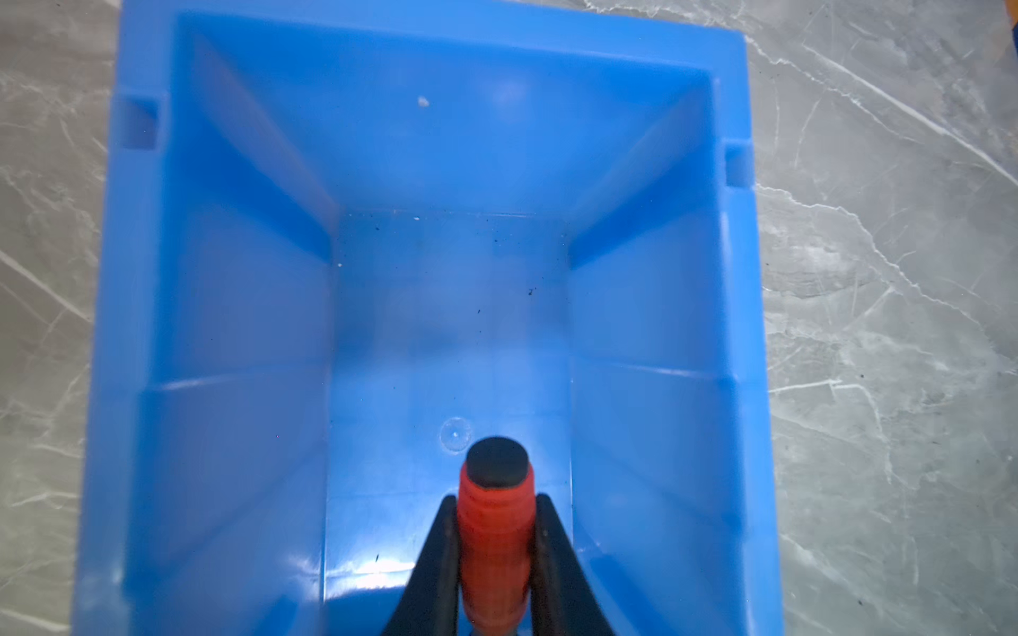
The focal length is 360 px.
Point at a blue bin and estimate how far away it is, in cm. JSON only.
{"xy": [429, 230], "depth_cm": 19.2}
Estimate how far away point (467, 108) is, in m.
0.117
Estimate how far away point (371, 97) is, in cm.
11.1
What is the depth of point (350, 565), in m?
0.175
